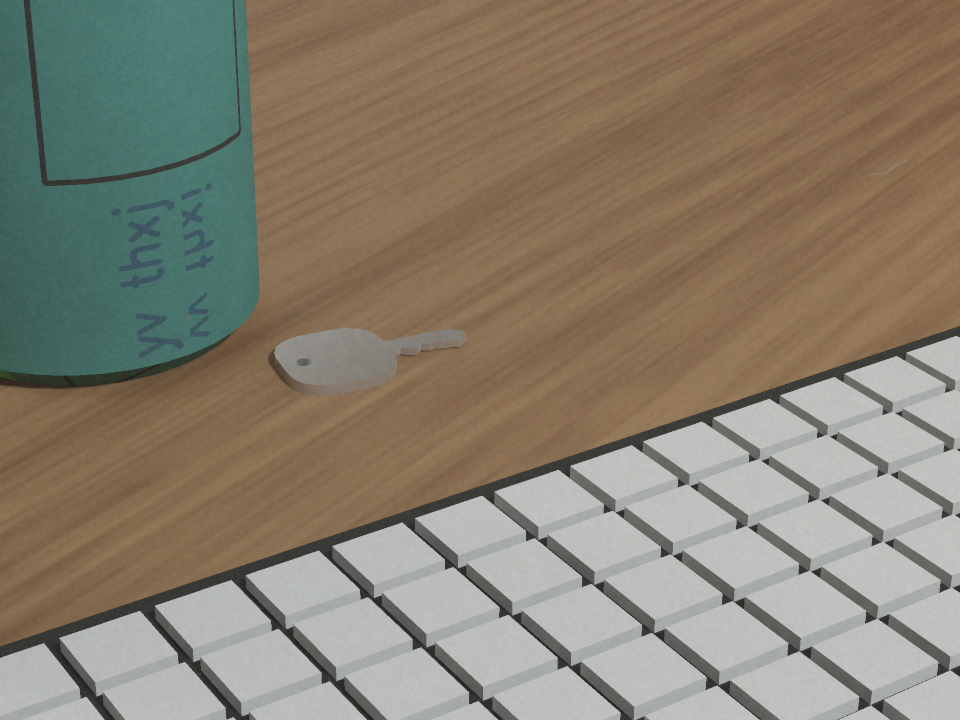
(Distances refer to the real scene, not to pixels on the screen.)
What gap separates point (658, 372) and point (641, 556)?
109mm

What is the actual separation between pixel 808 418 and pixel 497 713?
12.4cm

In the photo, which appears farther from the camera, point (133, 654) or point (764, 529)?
point (764, 529)

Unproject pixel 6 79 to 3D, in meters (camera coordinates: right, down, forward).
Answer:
(-0.104, -0.062, 0.458)

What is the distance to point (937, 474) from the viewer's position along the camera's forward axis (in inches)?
17.03

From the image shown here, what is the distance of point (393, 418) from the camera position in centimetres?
48.7

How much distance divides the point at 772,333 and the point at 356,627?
7.17 inches

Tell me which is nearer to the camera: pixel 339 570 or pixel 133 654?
pixel 133 654

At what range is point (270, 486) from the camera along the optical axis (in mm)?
459

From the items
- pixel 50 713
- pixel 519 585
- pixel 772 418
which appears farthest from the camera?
pixel 772 418

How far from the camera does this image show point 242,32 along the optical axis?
0.491m

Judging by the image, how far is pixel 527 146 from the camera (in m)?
0.637

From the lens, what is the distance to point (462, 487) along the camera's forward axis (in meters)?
0.460

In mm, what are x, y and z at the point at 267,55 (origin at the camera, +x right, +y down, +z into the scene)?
(-72, -104, 709)

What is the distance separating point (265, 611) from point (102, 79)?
0.445 ft

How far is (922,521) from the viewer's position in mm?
419

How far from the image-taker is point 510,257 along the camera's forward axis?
1.857ft

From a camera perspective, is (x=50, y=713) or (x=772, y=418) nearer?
(x=50, y=713)

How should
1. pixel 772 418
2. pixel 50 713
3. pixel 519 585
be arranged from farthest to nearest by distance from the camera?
pixel 772 418 → pixel 519 585 → pixel 50 713

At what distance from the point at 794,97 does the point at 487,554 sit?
311 millimetres

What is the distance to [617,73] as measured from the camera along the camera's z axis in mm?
695

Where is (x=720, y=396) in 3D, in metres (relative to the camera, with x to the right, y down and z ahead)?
(0.057, 0.009, 0.497)

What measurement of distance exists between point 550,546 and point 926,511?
0.252ft
